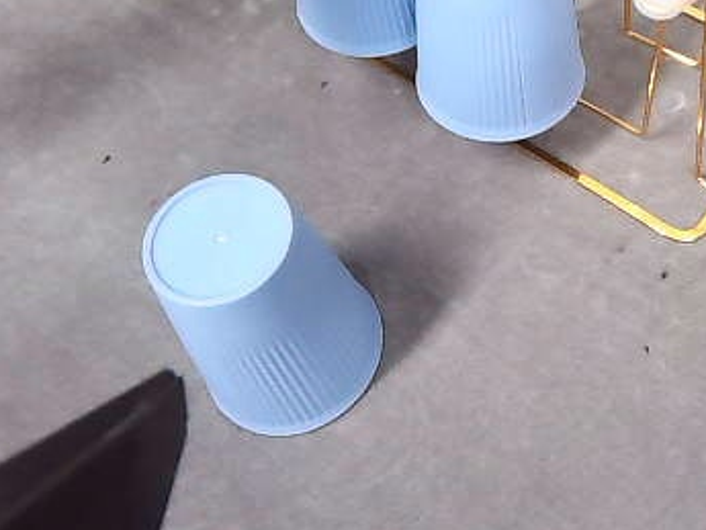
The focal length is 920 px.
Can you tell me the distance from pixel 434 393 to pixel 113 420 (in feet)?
1.037

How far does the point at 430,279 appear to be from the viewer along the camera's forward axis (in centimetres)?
44.6

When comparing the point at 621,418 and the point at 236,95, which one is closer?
the point at 621,418

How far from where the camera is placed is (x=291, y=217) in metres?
0.349

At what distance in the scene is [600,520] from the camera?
14.93 inches

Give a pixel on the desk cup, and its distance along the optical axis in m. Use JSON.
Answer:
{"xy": [260, 310], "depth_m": 0.348}

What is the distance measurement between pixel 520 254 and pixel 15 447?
0.245 m

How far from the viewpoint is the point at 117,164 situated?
1.695ft

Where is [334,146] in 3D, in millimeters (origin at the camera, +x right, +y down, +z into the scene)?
(-10, -63, 493)

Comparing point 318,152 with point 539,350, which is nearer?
point 539,350

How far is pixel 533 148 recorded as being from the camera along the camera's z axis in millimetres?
465

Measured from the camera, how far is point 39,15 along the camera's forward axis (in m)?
0.582

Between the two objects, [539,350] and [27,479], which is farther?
[539,350]

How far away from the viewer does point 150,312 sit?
47.0 centimetres

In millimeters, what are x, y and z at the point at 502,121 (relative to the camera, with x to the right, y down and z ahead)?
(67, -65, 411)

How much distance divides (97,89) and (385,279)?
0.703 ft

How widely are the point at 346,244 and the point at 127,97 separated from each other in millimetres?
166

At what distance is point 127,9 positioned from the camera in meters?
0.571
